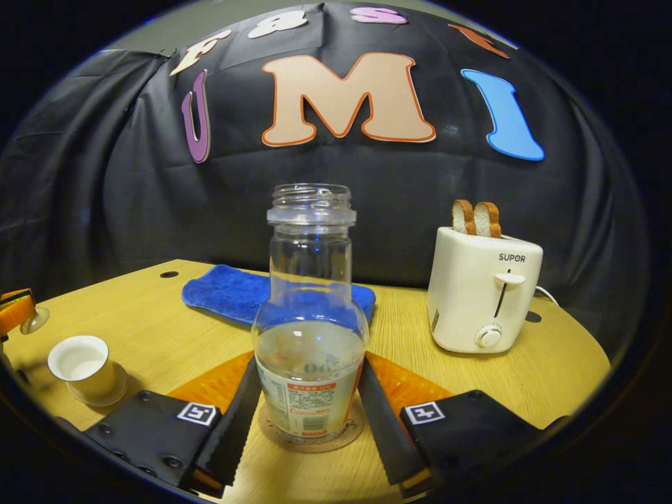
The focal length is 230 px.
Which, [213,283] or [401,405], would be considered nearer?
[401,405]

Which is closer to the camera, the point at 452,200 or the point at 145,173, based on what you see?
the point at 452,200

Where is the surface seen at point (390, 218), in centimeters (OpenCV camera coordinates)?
(11.4, -8.0, 45.1)

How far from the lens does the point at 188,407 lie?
54 millimetres

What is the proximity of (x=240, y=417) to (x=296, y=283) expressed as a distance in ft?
0.26

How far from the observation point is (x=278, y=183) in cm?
49.2

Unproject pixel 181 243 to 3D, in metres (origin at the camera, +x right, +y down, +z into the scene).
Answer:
(-0.538, -0.040, 0.649)

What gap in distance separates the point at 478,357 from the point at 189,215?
2.686 ft

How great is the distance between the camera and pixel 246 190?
51.9 centimetres

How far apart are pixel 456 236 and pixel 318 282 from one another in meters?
0.23

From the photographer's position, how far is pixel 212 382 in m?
0.09

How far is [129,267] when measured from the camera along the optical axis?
2.265 feet

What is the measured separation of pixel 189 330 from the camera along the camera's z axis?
0.27 metres

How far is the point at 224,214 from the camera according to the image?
0.56 meters

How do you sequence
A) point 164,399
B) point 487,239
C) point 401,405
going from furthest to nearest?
point 487,239 > point 401,405 > point 164,399

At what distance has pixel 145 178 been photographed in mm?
615

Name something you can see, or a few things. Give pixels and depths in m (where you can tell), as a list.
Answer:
- round coaster (347, 439)
- clear water bottle (311, 330)
- white toaster (484, 295): 0.212 m
- teacup (78, 362)

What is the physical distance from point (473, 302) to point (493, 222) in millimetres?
142
